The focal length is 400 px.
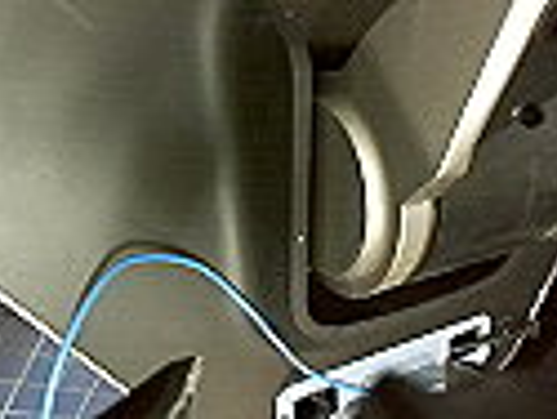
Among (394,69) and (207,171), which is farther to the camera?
(207,171)

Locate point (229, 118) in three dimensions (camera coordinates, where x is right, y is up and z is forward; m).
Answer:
(-0.029, 0.053, 0.230)

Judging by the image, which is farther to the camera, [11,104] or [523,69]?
[11,104]

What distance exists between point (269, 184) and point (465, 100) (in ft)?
0.368

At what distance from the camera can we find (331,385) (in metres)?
0.313

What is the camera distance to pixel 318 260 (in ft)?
0.779

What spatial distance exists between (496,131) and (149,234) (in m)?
0.179

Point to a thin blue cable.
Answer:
[162,260]

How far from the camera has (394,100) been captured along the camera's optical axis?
176 millimetres

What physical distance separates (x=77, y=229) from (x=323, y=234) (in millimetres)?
135

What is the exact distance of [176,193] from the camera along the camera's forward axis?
23.0cm

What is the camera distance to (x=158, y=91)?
0.215 meters

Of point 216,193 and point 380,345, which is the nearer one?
point 216,193

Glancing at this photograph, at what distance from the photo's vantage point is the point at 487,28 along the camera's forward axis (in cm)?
14.1

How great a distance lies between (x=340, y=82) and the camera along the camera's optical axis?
205 millimetres

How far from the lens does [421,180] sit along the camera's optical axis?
6.64 inches

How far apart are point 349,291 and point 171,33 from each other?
17.3 centimetres

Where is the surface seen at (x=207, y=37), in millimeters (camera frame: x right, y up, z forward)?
(-39, 94, 219)
